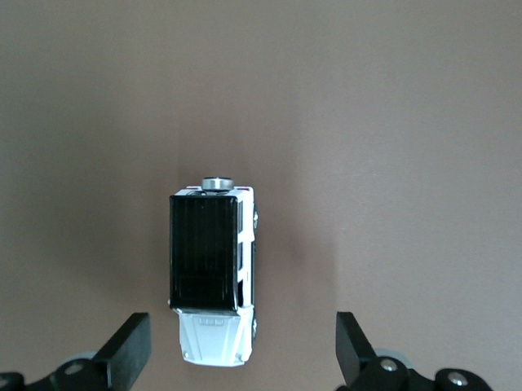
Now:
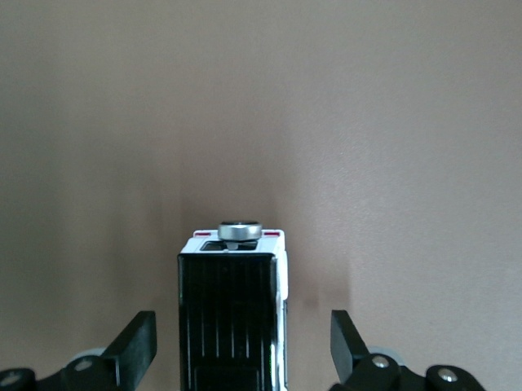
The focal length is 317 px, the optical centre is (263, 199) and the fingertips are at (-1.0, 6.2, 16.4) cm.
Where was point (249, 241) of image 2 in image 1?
[223, 191]
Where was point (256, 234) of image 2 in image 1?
[229, 186]
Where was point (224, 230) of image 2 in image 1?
[205, 183]
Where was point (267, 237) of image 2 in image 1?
[237, 190]
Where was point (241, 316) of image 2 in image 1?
[212, 240]
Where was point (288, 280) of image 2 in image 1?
[254, 226]
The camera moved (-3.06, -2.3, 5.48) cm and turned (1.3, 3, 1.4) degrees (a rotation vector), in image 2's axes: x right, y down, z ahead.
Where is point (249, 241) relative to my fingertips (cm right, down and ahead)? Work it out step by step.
Same point in image 1: (223, 191)
Lens distortion: small
Corrected for the turn = (223, 191) rotated by (-1.3, -3, -1.4) degrees = (206, 199)
Disparity in x = 206 - 249 = -43 px
Pixels from centre = 206 - 263 = -57 px
Depth = (focal length * move right - pixels from centre * move ahead) / disparity = (317 * (-3.06) - (-57) * 5.48) / (-43) = (-970.02 - (-312.36)) / (-43) = -657.66 / (-43) = 15.3 cm
Right of the camera = (x - centre x) * depth / focal length = (249 - 263) * 15.3 / 317 = -0.7 cm
Down from the camera = (y - centre y) * depth / focal length = (241 - 199) * 15.3 / 317 = 2.0 cm
From the fingertips = (right, down, depth) - fingertips = (-0.7, 2.0, 15.3) - (-1.0, 6.2, 16.4) = (0.3, -4.2, -1.1) cm
Between the fingers? no
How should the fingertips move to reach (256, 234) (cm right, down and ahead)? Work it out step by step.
Same point in image 1: (229, 186)
Lens distortion: small
Corrected for the turn = (229, 186) rotated by (-1.3, -3, -1.4) degrees = (212, 194)
Disparity in x = 212 - 256 = -44 px
Pixels from centre = 212 - 263 = -51 px
Depth = (focal length * move right - pixels from centre * move ahead) / disparity = (317 * (-3.06) - (-51) * 5.48) / (-44) = (-970.02 - (-279.48)) / (-44) = -690.54 / (-44) = 15.7 cm
Right of the camera = (x - centre x) * depth / focal length = (256 - 263) * 15.7 / 317 = -0.3 cm
Down from the camera = (y - centre y) * depth / focal length = (234 - 199) * 15.7 / 317 = 1.7 cm
From the fingertips = (right, down, depth) - fingertips = (-0.3, 1.7, 15.7) - (-1.0, 6.2, 16.4) = (0.7, -4.5, -0.7) cm
Between the fingers? no
